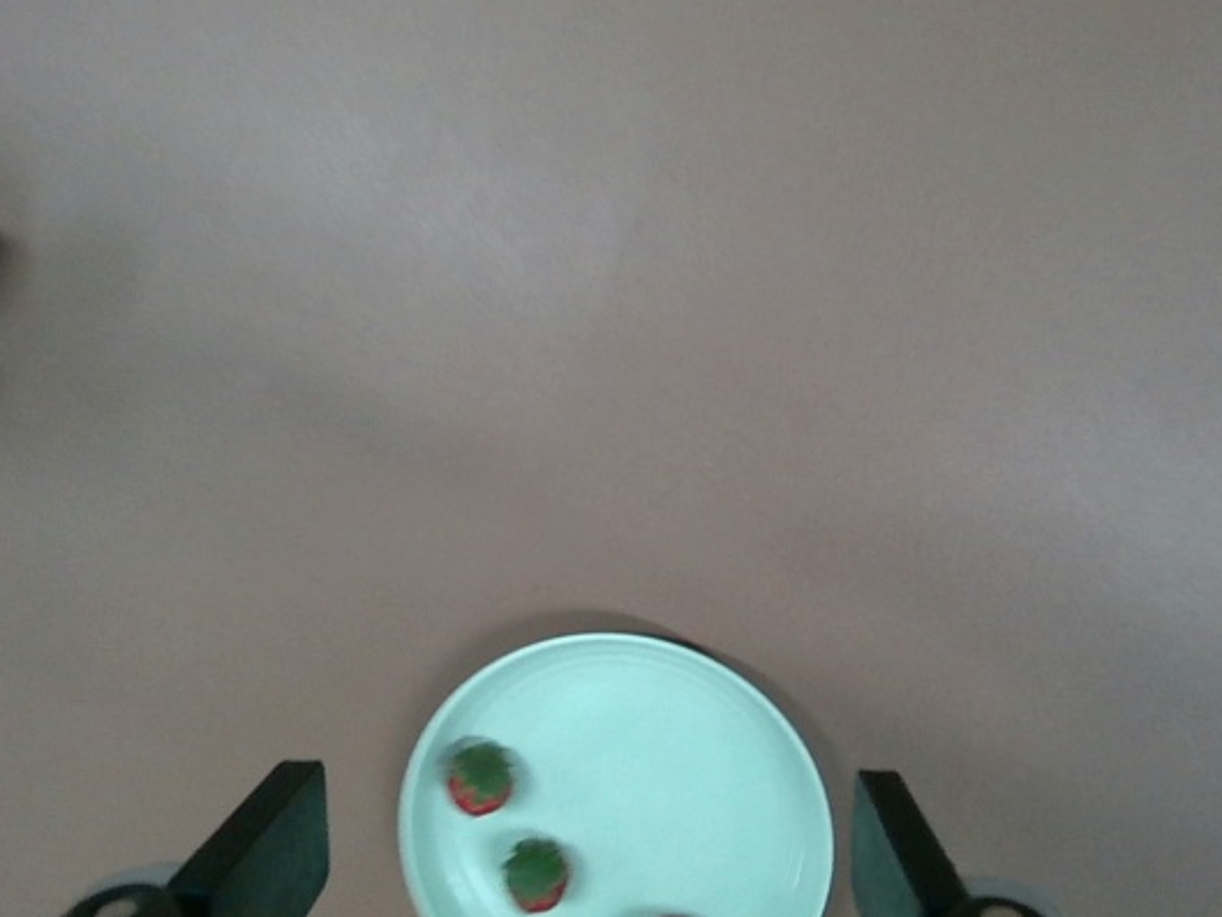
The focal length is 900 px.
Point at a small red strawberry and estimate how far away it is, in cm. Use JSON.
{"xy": [534, 869], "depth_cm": 41.5}
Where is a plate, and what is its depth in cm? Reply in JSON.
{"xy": [677, 788], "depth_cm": 42.4}
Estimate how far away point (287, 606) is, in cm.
44.2
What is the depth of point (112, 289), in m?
0.433
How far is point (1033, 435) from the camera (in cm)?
39.4
